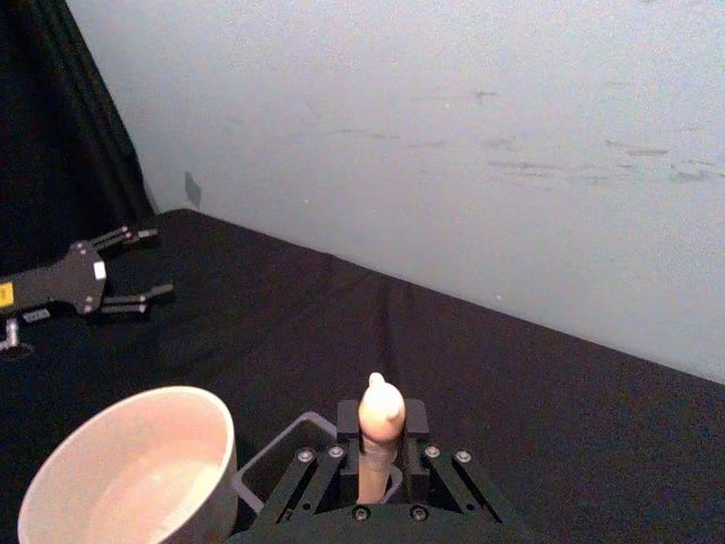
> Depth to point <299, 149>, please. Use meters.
approximately 0.575 meters
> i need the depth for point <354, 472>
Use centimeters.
approximately 13.0 centimeters
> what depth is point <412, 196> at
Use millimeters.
approximately 485 millimeters
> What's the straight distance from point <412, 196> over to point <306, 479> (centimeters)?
approximately 39.3 centimeters
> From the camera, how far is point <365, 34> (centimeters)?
approximately 42.5 centimeters
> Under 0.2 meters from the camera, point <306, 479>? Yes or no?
yes
